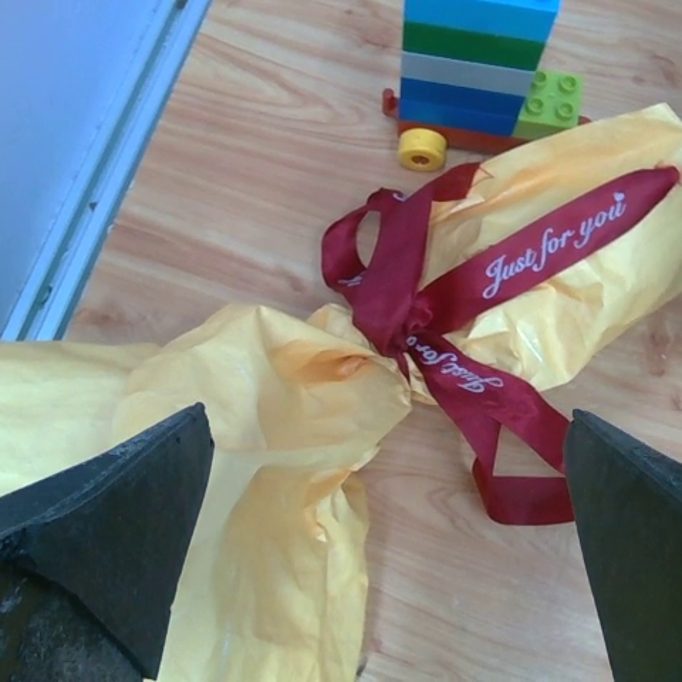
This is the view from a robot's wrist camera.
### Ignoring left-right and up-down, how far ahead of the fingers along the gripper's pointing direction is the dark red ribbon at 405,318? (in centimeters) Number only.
11

